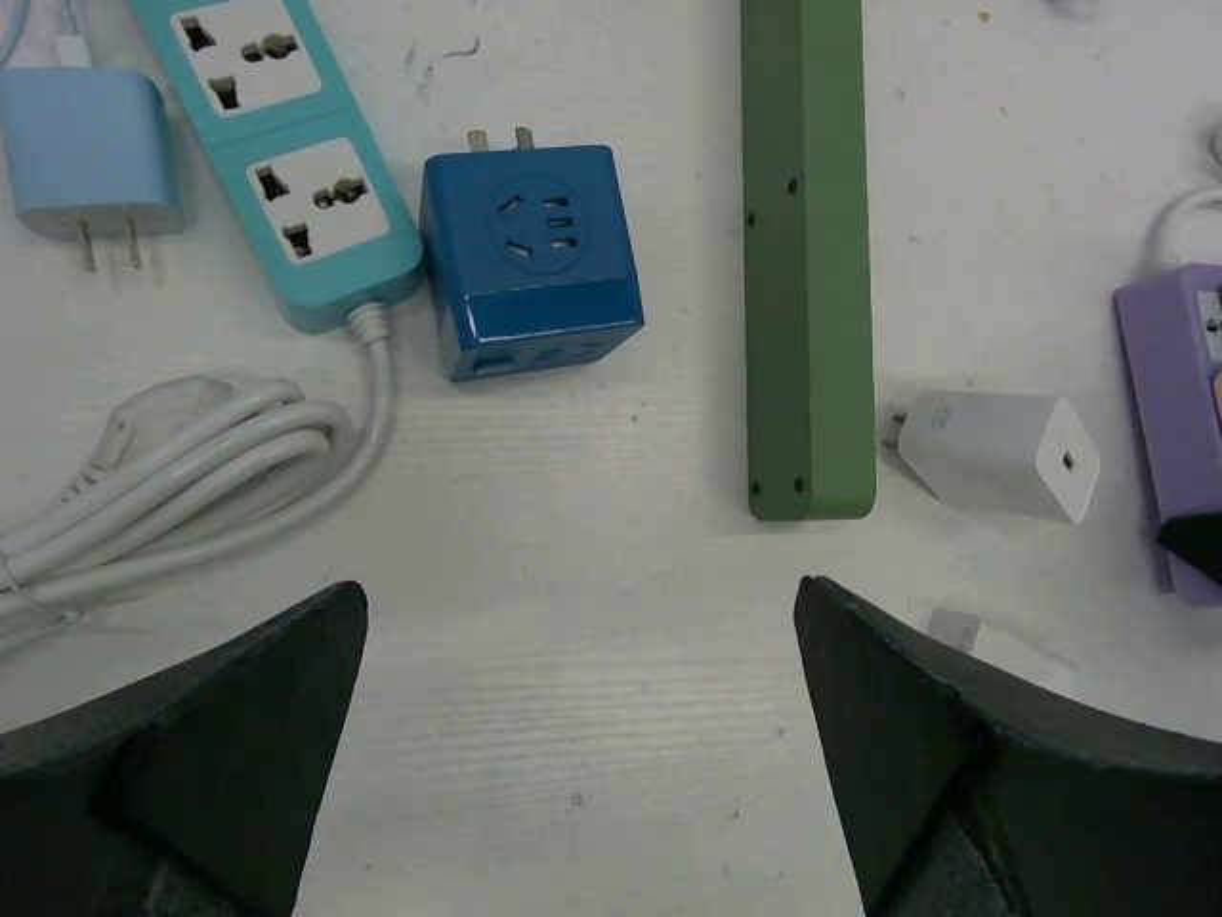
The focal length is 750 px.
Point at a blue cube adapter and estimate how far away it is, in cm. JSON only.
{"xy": [535, 256], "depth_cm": 22.2}
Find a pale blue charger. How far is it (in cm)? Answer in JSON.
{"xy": [88, 163], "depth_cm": 21.9}
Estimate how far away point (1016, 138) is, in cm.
35.8
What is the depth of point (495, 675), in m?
0.268
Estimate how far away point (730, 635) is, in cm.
29.5
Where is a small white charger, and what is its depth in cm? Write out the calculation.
Location: (991, 453)
Opposite edges: (898, 439), (1099, 464)
Size in pixels = √((1099 − 898)² + (464 − 439)²) = 203 px
Physical size ≈ 7.7 cm
Distance = focal length × physical size ÷ size in pixels = 750 × 7.7 ÷ 203 = 28.4 cm
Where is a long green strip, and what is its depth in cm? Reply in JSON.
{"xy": [806, 249], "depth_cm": 26.6}
